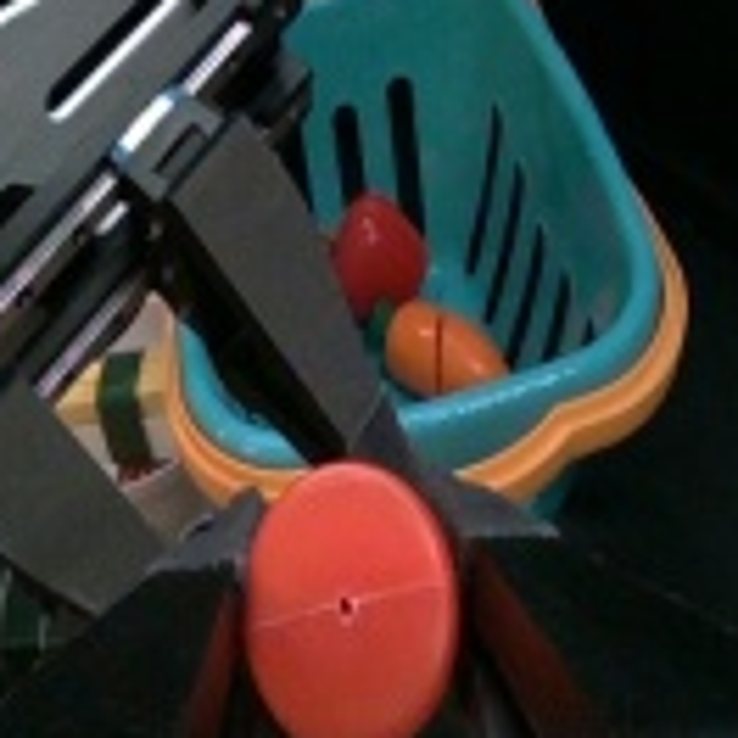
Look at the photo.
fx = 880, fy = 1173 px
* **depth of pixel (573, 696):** 8.5 centimeters
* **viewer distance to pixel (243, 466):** 29.8 centimeters
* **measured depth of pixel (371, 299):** 47.6 centimeters
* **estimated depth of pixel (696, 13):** 53.1 centimeters
